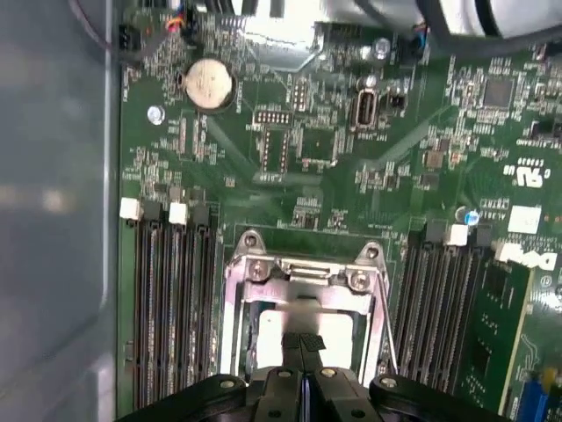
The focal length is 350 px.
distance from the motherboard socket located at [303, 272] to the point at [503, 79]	120 mm
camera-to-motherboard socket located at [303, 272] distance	159 mm
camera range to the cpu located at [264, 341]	157 mm
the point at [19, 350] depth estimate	112 mm
